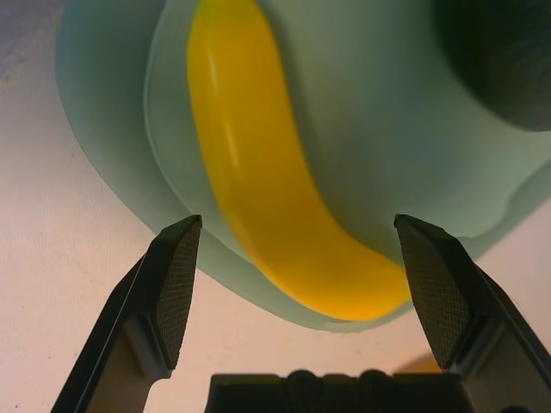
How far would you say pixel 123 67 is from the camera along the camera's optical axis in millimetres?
137

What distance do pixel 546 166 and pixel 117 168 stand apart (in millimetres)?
205

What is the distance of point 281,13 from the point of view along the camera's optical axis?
13.1 centimetres

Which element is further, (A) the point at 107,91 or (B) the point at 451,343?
(A) the point at 107,91

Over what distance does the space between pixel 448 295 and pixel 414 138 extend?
91mm

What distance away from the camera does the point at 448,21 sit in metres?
0.14

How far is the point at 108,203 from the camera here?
15.2 cm

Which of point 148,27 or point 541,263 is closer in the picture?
point 148,27

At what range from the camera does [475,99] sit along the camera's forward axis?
0.15 m

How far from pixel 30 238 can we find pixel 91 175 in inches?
1.69

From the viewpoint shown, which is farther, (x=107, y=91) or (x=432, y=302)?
(x=107, y=91)

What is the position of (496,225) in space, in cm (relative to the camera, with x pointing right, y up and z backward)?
(11.8, -1.0, -17.6)

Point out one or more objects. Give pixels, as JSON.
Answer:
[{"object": "banana", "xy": [266, 197]}]

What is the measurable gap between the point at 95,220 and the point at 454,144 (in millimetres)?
171

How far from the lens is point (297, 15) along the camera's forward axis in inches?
5.18

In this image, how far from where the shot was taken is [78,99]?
138mm

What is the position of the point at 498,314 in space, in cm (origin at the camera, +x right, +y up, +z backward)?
(5.1, -2.4, -7.5)

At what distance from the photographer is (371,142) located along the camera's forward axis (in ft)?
0.51
